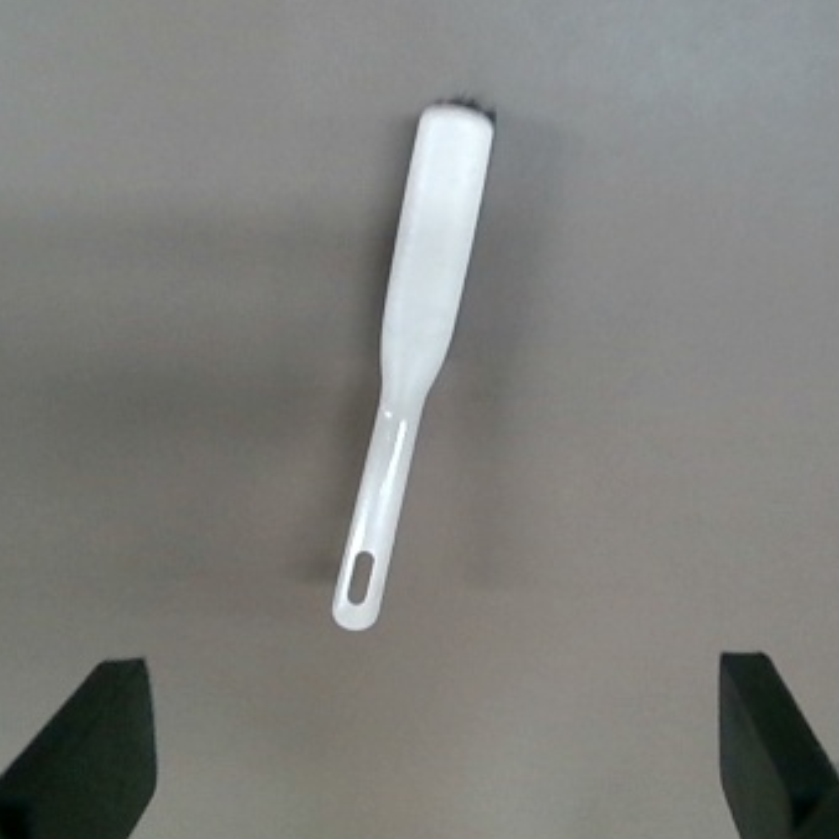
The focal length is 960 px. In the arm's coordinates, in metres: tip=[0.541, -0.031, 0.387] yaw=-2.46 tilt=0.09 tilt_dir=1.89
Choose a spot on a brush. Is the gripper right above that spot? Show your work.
Brush: at (433, 281)
Spot straight below the gripper: (496, 288)
Error right in the picture ≈ -0.032 m
Error up in the picture ≈ 0.011 m
Picture right, in the arm's axes = (cos(yaw), sin(yaw)) = (cos(-2.46), sin(-2.46)) = (-0.777, -0.630)
Picture up, in the arm's axes = (-sin(yaw), cos(yaw)) = (0.630, -0.777)
Move = error right · picture right + error up · picture up = -0.032 · (-0.777, -0.630) + 0.011 · (0.630, -0.777) = (0.032, 0.012) m
Target = tip + move = (0.541, -0.031) + (0.032, 0.012) = (0.573, -0.019) m
Length of the move = √(0.032² + 0.012²) = 0.034 m
Lined up (within 0.02 m)? 0.034 ≥ 0.02, so no
